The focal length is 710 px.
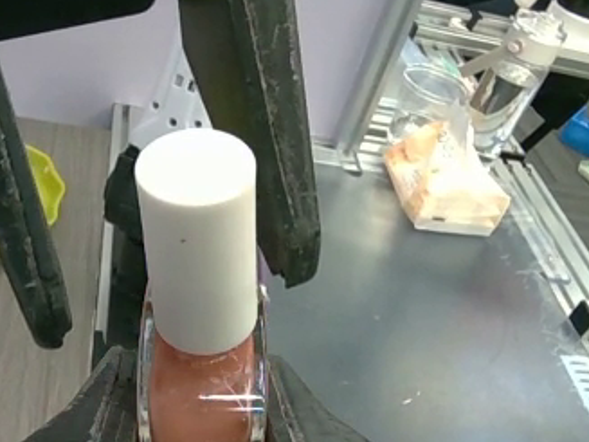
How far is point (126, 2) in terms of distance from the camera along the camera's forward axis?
15.0 centimetres

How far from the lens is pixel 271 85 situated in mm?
100

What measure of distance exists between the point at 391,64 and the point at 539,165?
2.458 m

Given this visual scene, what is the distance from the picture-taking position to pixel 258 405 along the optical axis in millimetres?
105

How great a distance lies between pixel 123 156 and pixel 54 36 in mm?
318

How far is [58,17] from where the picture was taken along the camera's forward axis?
146 millimetres

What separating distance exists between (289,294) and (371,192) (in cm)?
23.8

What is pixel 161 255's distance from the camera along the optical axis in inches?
3.49

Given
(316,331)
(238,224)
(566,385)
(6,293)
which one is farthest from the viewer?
(566,385)

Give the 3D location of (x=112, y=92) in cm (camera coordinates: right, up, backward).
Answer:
(-21.6, 15.1, -83.2)

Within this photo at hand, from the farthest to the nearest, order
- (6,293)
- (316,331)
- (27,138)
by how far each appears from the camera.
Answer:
(27,138)
(316,331)
(6,293)

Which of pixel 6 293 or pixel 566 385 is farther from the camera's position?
pixel 566 385

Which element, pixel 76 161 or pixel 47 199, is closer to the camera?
pixel 47 199

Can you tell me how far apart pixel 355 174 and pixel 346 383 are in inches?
13.36

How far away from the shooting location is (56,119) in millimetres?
833

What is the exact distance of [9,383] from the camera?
50.8 cm

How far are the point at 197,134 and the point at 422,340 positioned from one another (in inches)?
24.80

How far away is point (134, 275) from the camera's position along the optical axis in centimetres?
60.9

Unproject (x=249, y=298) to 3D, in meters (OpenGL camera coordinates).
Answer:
(-0.006, -0.011, -0.098)

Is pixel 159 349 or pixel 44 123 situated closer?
pixel 159 349

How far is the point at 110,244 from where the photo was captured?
66.4cm

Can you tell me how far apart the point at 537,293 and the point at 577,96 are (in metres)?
0.793

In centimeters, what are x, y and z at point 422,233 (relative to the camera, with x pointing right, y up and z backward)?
(14.4, -1.6, -83.6)
